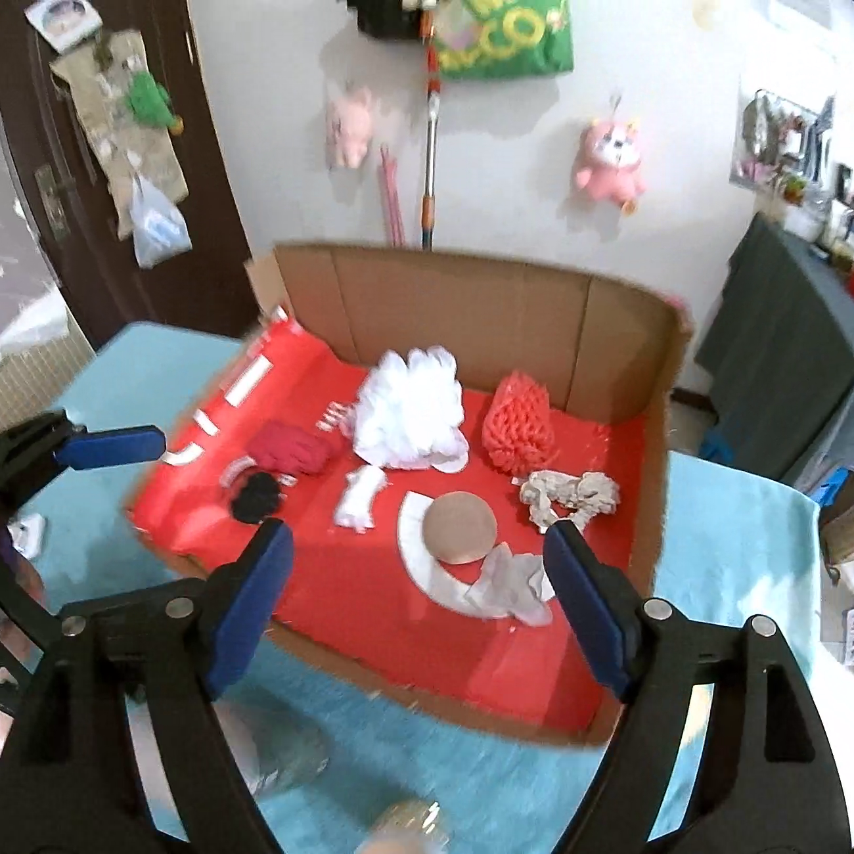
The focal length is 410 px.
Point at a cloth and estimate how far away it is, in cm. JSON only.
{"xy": [738, 535], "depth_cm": 24.8}
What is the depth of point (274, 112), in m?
1.05
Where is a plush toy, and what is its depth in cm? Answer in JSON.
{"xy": [607, 170], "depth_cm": 77.2}
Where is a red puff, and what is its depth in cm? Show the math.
Location: (516, 431)
Opposite edges: (482, 429), (550, 419)
Size in pixels = sqrt((550 - 482)^2 + (429 - 419)^2) = 69 px
Physical size: about 5.2 cm
Depth = focal length * physical size / size in pixels = 410 * 5.2 / 69 = 30.9 cm
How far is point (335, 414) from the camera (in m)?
0.38
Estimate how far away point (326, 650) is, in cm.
22.3
